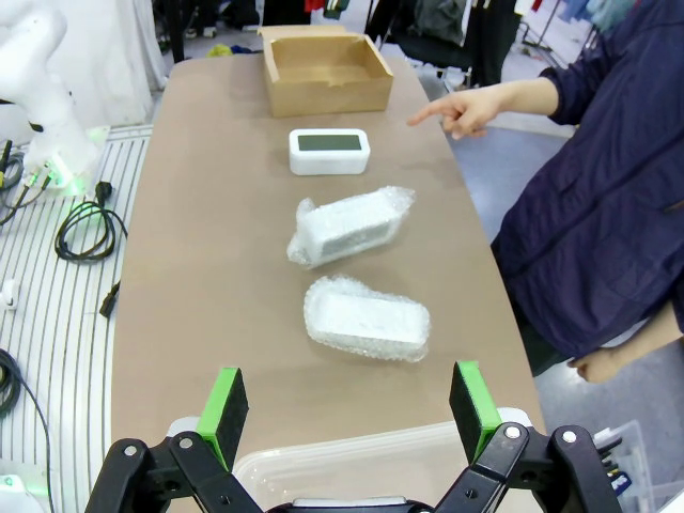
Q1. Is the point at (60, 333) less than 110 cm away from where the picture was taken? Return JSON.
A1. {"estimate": true}

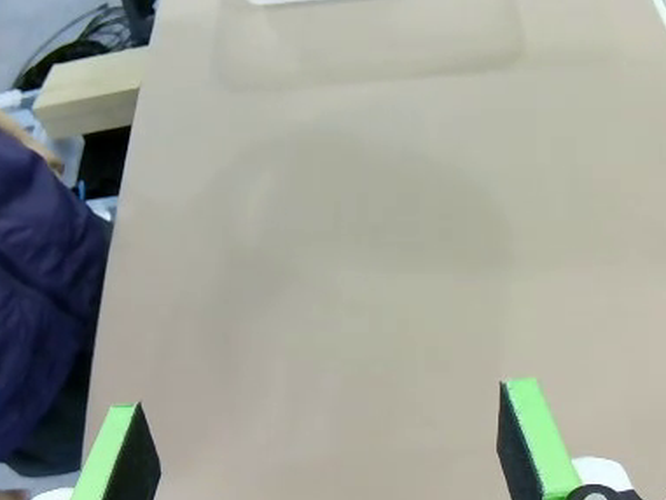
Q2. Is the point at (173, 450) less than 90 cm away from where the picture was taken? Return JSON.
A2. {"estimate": true}

